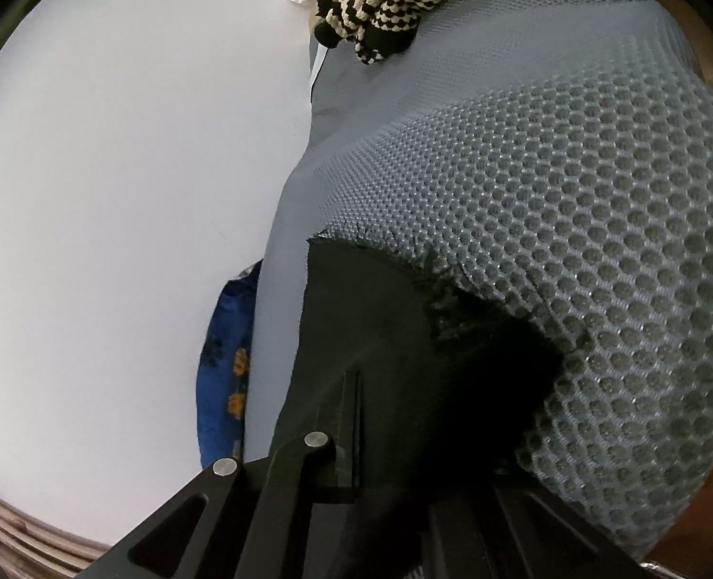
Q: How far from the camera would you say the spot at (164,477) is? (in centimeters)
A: Approximately 64.4 centimeters
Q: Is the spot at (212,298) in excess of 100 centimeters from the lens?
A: Nope
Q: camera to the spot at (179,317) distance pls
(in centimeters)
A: Approximately 56.0 centimeters
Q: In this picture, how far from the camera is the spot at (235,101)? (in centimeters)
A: Approximately 47.6 centimeters
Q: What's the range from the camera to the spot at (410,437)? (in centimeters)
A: Approximately 8.1 centimeters
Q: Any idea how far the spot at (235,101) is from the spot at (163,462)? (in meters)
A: Approximately 0.990 meters
